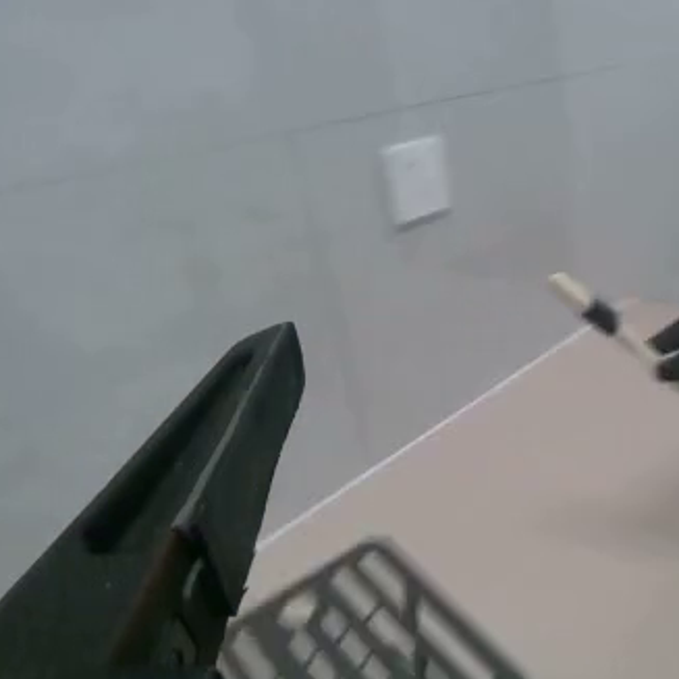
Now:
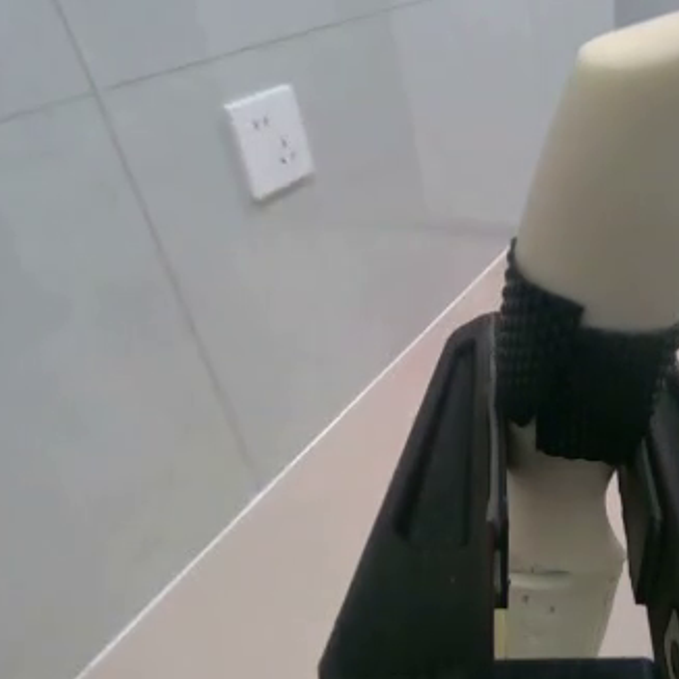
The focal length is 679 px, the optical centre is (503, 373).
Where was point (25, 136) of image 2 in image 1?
[239, 157]
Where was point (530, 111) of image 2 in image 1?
[659, 182]
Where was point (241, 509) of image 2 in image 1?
[351, 482]
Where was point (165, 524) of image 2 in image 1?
[289, 476]
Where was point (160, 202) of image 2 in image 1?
[325, 217]
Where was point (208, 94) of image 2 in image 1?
[378, 139]
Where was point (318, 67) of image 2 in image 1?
[464, 127]
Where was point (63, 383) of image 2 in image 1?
[233, 342]
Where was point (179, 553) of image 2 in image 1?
[296, 504]
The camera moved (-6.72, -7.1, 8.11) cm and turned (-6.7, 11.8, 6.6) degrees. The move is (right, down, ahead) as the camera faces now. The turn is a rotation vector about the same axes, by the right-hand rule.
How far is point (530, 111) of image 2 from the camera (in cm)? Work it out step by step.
In image 1: (659, 182)
Lens distortion: small
Without the rotation = (659, 182) rotated by (6.7, -11.8, -6.6) degrees = (492, 89)
Parallax in x = 492 - 530 = -38 px
Pixels from centre = 492 - 503 = -11 px
Depth = (focal length × move right - pixels from centre × move ahead) / parallax = (679 × (-6.72) - (-11) × 8.11) / (-38) = (-4562.88 - (-89.21)) / (-38) = -4473.67 / (-38) = 117.7 cm
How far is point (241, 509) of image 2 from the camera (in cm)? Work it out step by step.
In image 1: (351, 482)
Lens distortion: small
Without the rotation = (351, 482) rotated by (6.7, -11.8, -6.6) degrees = (208, 432)
Parallax in y = 432 - 509 = -77 px
Pixels from centre = 432 - 373 = 59 px
Depth = (focal length × move down - pixels from centre × move ahead) / parallax = (679 × (-7.1) - 59 × 8.11) / (-77) = (-4820.9 - 478.49) / (-77) = -5299.39 / (-77) = 68.8 cm
